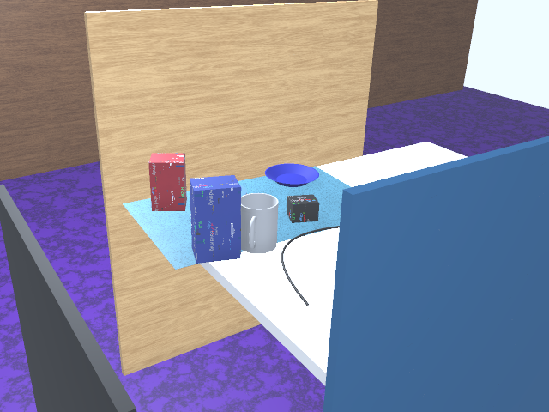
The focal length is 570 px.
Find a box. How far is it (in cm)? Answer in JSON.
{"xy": [303, 209], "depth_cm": 136.8}
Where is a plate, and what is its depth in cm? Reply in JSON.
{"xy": [292, 174], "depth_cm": 164.6}
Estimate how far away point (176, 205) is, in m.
1.41
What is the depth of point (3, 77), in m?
3.33
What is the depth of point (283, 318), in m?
1.04
